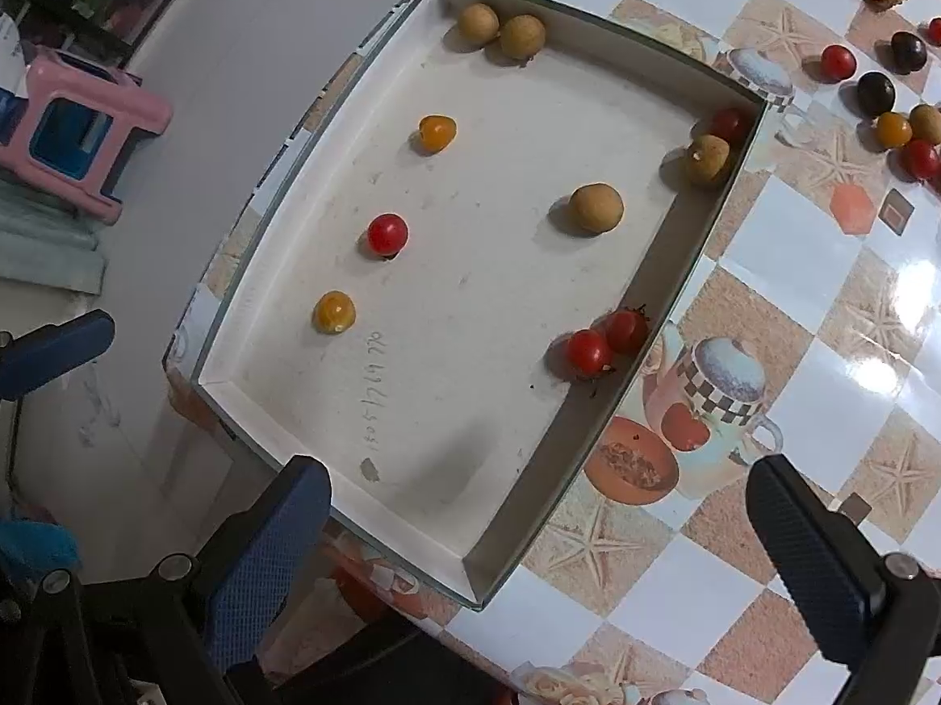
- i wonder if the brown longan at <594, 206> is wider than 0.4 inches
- Yes.
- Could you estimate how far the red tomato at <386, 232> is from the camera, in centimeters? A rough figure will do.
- Roughly 25 centimeters.
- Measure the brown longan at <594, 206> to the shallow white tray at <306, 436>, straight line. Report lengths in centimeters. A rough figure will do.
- About 20 centimeters.
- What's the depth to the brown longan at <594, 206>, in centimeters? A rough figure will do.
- Maybe 23 centimeters.
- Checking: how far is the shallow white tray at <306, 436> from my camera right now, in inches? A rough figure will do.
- The camera is 10 inches from the shallow white tray at <306, 436>.
